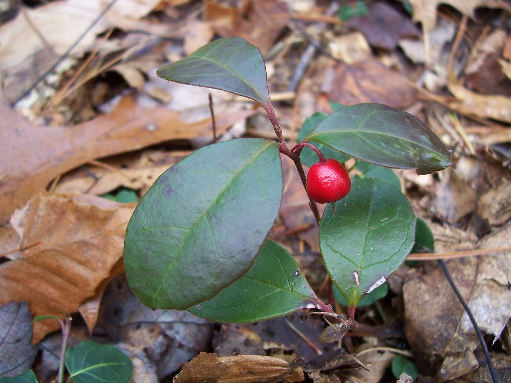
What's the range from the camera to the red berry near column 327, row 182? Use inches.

Approximately 4.0in.

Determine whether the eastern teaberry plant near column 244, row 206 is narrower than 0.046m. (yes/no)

No.

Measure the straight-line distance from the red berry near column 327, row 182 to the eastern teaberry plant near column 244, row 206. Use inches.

Approximately 0.7in.

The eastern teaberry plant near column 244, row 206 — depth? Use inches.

Approximately 3.8in.

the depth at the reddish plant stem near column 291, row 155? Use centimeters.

Approximately 10.6cm.

